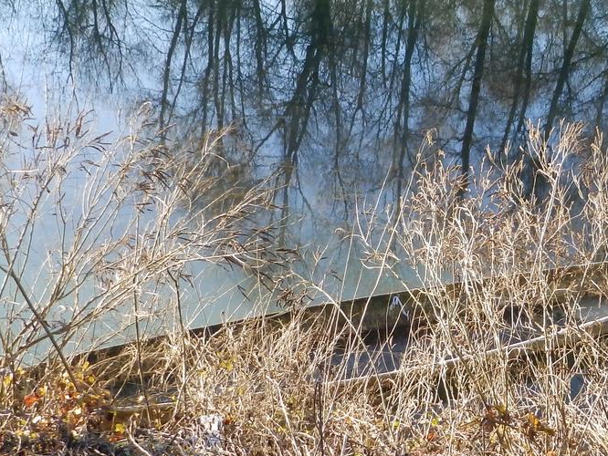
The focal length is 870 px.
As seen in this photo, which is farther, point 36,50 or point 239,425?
point 36,50

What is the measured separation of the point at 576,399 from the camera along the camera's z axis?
20.7ft

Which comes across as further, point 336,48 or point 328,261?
point 336,48

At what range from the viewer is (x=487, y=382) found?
6124 millimetres

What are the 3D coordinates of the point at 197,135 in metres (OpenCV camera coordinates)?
(-1.33, -1.17, 11.54)

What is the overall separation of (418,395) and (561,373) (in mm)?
1097

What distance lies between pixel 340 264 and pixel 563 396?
384cm

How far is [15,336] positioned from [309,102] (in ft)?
24.8

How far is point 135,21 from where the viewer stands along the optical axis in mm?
17143

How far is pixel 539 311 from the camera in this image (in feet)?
25.7

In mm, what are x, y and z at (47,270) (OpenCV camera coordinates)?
(-2215, 387, 7947)

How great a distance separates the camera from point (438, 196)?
7.50 meters

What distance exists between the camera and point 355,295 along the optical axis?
8442mm

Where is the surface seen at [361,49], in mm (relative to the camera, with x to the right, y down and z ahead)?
(1045, -3148, 15681)

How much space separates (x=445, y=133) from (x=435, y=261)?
583 centimetres

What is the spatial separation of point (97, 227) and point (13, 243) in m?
0.83

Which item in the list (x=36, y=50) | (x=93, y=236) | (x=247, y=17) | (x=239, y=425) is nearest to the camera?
(x=239, y=425)

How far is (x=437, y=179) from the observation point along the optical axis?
8766 millimetres

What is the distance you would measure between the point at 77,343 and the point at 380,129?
6358mm

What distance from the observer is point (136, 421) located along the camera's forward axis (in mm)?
5070

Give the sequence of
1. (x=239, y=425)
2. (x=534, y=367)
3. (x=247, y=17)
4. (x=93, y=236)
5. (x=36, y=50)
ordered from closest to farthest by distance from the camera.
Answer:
(x=239, y=425), (x=534, y=367), (x=93, y=236), (x=36, y=50), (x=247, y=17)

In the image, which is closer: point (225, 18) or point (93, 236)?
point (93, 236)

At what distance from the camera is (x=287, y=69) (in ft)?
49.0
